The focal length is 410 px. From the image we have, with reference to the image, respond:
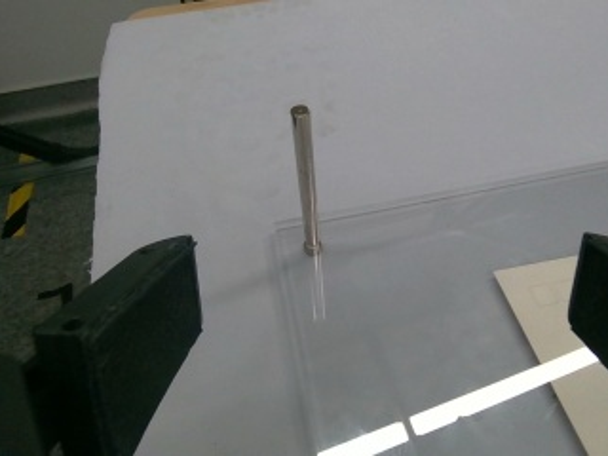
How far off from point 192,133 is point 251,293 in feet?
0.378

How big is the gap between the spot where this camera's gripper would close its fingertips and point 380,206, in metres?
0.086

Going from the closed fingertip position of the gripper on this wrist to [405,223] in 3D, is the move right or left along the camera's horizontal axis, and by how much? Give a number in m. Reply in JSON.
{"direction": "right", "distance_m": 0.027}

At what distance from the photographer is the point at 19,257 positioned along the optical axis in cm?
102.8

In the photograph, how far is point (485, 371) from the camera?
0.141m

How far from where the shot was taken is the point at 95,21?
1.200 m

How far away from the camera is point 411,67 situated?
0.272 metres

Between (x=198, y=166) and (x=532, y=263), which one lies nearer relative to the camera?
(x=532, y=263)

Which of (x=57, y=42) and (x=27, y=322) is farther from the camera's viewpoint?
(x=57, y=42)

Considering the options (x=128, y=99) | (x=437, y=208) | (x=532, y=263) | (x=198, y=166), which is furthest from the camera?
(x=128, y=99)

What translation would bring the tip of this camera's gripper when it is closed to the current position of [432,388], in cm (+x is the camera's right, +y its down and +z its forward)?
(2.5, 4.8, 2.7)

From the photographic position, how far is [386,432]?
0.432 feet

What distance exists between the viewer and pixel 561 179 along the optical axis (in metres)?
0.196

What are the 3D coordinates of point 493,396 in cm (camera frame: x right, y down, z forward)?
(6.5, 5.8, 13.5)

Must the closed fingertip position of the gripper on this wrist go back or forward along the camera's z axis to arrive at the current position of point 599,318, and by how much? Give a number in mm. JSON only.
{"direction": "back", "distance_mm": 36}

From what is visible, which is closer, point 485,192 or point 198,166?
point 485,192

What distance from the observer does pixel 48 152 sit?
116.2cm

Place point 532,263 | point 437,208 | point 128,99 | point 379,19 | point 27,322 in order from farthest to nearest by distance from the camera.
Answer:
point 27,322
point 379,19
point 128,99
point 437,208
point 532,263

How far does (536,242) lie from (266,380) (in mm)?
128

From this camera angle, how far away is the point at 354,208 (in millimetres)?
196

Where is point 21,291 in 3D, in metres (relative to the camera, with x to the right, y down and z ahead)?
(-0.620, 0.141, 0.966)

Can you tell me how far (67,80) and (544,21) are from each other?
135.8 centimetres

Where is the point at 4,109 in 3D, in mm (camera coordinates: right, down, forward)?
(-862, -345, 1270)

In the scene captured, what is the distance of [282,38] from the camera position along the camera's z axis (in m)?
0.307

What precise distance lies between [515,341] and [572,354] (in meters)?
0.020

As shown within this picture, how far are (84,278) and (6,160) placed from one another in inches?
21.74

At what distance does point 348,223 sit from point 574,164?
125 millimetres
